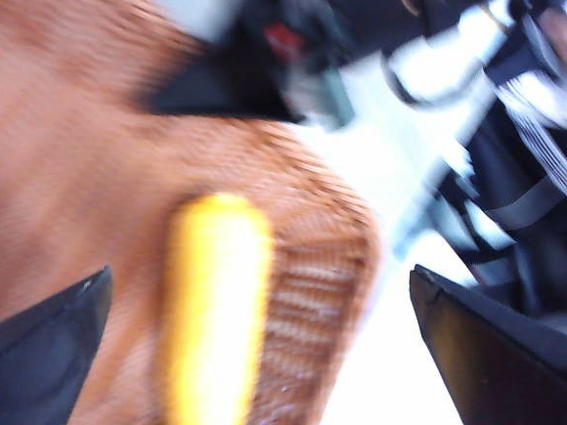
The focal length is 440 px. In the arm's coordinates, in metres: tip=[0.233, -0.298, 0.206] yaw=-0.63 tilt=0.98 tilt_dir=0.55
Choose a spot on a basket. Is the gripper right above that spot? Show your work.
Basket: pixel (65, 180)
Spot straight below the gripper: (121, 363)
Offset right in the image ≈ -0.054 m
Offset up in the image ≈ 0.089 m
Image right, in the arm's axes = (cos(yaw), sin(yaw)) = (cos(-0.63), sin(-0.63)) = (0.808, -0.589)
Image up, in the arm's axes = (-sin(yaw), cos(yaw)) = (0.589, 0.808)
Move = offset right × image right + offset up × image up = -0.054 × (0.808, -0.589) + 0.089 × (0.589, 0.808) = (0.009, 0.104) m
Target = tip + move = (0.233, -0.298) + (0.009, 0.104) = (0.242, -0.194) m
Length of the move = √(0.009² + 0.104²) = 0.104 m
Lined up (within 0.02 m)? 0.104 ≥ 0.02, so no
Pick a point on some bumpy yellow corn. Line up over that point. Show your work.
Bumpy yellow corn: pixel (220, 248)
Spot straight below the gripper: (121, 363)
Offset right in the image ≈ 0.033 m
Offset up in the image ≈ 0.055 m
Image right, in the arm's axes = (cos(yaw), sin(yaw)) = (cos(-0.63), sin(-0.63)) = (0.808, -0.589)
Image up, in the arm's axes = (-sin(yaw), cos(yaw)) = (0.589, 0.808)
Move = offset right × image right + offset up × image up = 0.033 × (0.808, -0.589) + 0.055 × (0.589, 0.808) = (0.059, 0.025) m
Target = tip + move = (0.233, -0.298) + (0.059, 0.025) = (0.292, -0.273) m
Length of the move = √(0.059² + 0.025²) = 0.064 m
Lined up already (within 0.02 m)? 0.064 ≥ 0.02, so no
